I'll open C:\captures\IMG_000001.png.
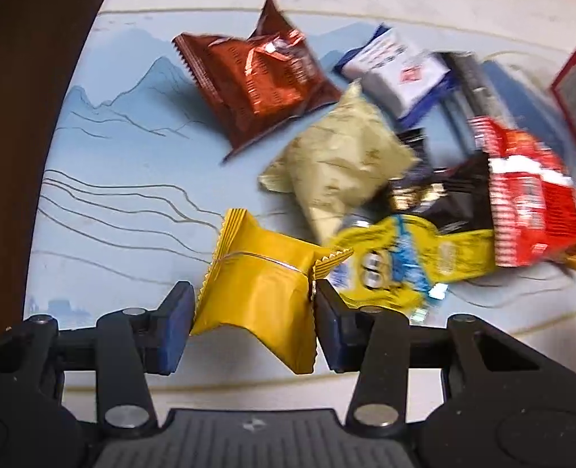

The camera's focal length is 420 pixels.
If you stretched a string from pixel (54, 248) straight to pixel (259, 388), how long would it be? 131mm
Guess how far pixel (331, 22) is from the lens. 332mm
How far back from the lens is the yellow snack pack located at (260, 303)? 138mm
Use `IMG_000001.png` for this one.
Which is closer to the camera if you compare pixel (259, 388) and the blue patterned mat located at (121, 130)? pixel (259, 388)
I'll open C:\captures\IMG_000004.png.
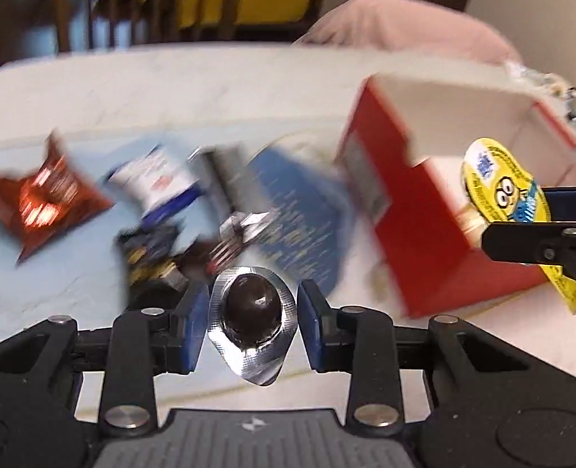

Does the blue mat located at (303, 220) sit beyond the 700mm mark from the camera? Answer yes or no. no
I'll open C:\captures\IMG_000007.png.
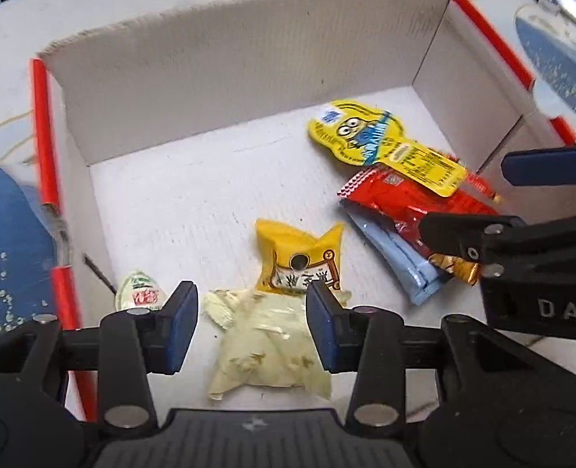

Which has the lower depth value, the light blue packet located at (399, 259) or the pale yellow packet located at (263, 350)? the pale yellow packet
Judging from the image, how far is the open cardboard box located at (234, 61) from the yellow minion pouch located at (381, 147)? 110mm
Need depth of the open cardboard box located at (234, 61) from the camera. 246mm
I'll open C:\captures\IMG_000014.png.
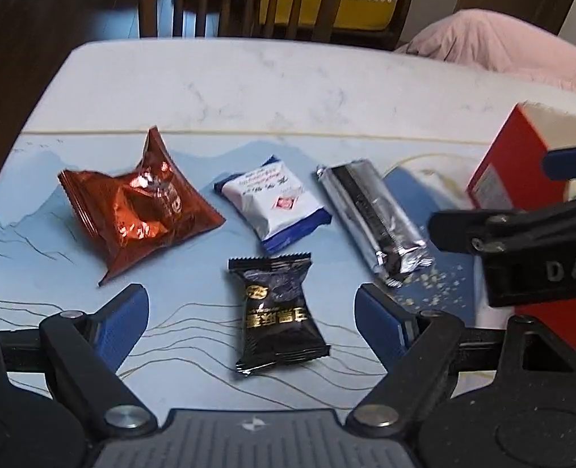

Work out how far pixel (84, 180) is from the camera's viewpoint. 256mm
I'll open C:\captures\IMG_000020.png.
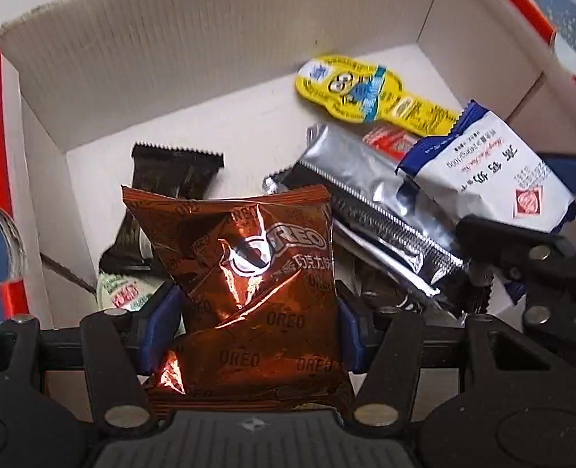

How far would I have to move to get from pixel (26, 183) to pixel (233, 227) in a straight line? 90mm
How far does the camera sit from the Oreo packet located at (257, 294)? 122mm
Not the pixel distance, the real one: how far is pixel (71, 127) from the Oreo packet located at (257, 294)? 177mm
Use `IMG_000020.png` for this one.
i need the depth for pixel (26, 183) 146mm
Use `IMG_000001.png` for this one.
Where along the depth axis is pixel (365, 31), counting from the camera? 336mm
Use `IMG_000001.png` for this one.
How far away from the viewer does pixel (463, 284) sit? 243mm
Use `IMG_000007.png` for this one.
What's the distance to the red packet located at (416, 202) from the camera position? 241mm
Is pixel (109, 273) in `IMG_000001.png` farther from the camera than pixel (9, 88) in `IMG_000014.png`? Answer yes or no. no
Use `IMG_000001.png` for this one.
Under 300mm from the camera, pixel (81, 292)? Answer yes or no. yes
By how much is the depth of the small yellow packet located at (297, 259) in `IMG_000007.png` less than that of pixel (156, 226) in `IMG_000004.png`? 93mm
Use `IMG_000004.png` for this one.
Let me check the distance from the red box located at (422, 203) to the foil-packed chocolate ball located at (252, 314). 219mm
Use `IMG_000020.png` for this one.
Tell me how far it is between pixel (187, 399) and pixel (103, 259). 120mm
